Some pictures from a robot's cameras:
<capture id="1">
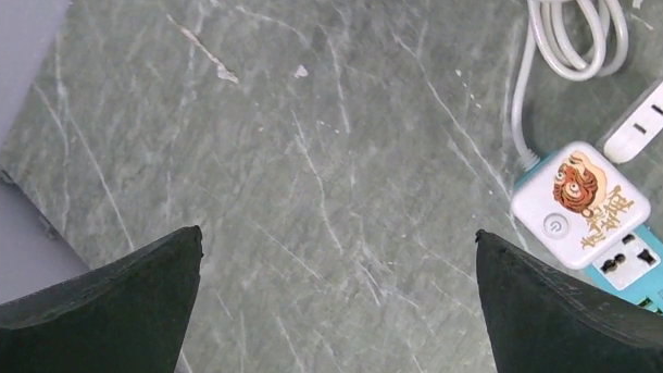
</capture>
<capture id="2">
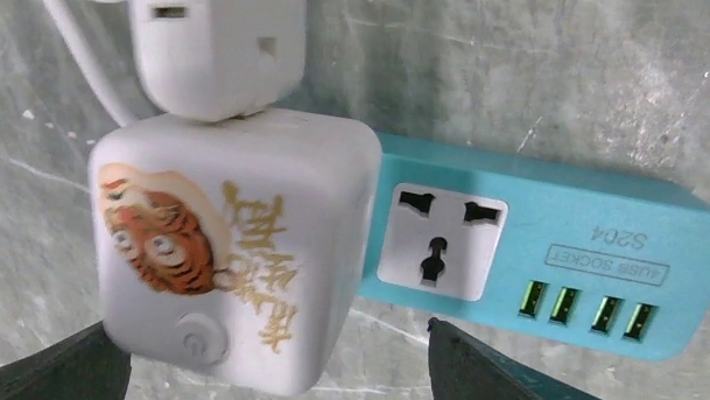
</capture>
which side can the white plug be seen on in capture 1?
Right.

